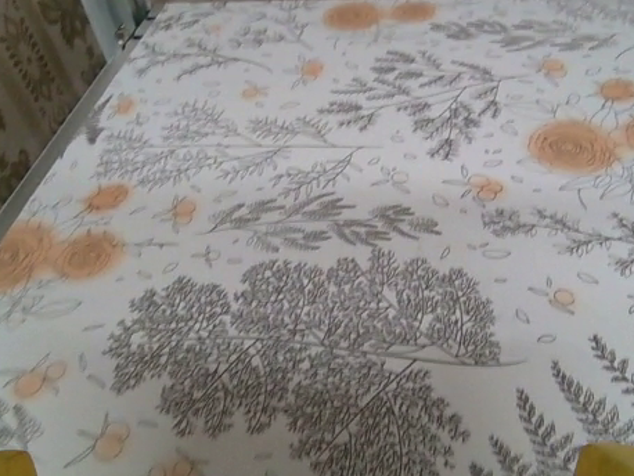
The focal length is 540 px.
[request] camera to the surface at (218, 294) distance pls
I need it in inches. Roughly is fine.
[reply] about 9 inches
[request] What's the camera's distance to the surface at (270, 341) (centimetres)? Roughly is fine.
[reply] about 21 centimetres
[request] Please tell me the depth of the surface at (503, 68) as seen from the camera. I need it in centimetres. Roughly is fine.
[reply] about 32 centimetres
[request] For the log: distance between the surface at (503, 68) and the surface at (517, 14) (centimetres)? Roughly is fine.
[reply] about 6 centimetres
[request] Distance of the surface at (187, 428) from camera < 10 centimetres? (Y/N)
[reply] N
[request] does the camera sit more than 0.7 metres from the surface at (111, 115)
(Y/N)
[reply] N
